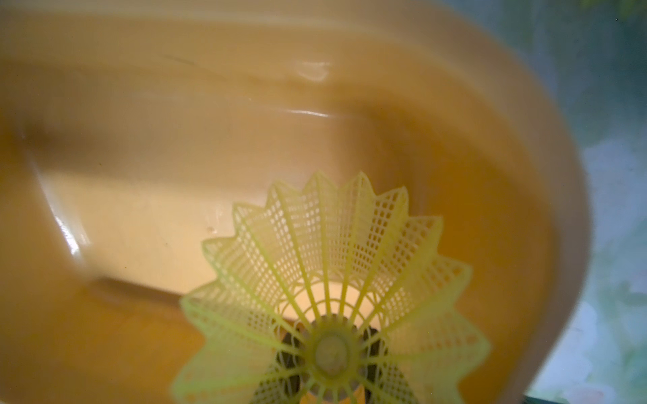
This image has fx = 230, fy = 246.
- point column 99, row 376 depth from viewpoint (centimetres): 12.9
- estimated depth of point column 130, row 131 (centimetres): 11.4
- Euclidean distance point column 165, row 379 to point column 171, row 304 (centimetres): 4.3
- point column 171, row 304 distance from viewpoint (centimetres): 15.8
